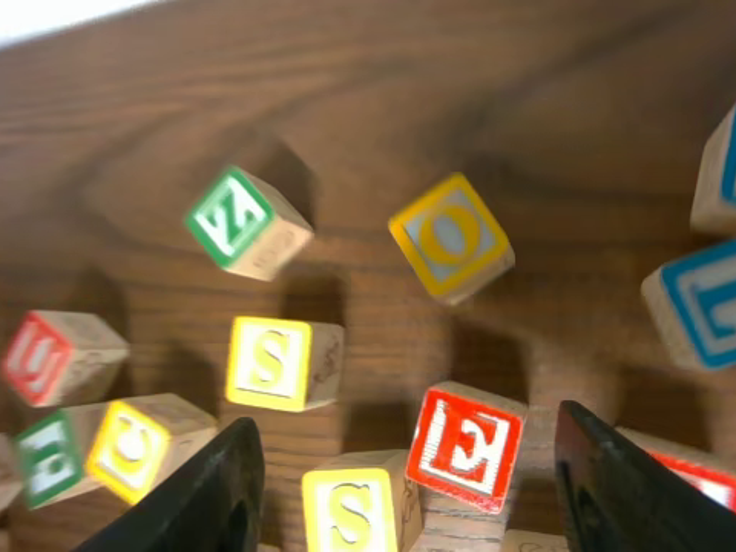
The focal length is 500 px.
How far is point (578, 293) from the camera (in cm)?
17.2
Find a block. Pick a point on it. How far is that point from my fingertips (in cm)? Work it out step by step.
Where the fingertips would meet: at (394, 456), depth ≈ 9.5 cm
Block: at (446, 230), depth ≈ 15.8 cm
Forward = object depth - fingertip depth = 15.8 - 9.5 = 6.3 cm
Right of the fingertips ≈ 1.7 cm
Down from the fingertips ≈ -4.8 cm
Distance = sqrt(forward^2 + right^2 + down^2) = sqrt(6.3^2 + 1.7^2 + (-4.8)^2) = 8.1 cm
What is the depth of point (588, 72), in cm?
18.2
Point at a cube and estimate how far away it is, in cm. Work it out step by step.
Location: (469, 422)
Edges: (416, 432), (515, 459)
Span in the image = sqrt((515 - 416)^2 + (459 - 432)^2) = 103 px
Real span ≈ 3.0 cm
Distance = focal length * real span / span in the image = 500 * 3.0 / 103 = 14.6 cm
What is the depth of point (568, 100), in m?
0.183
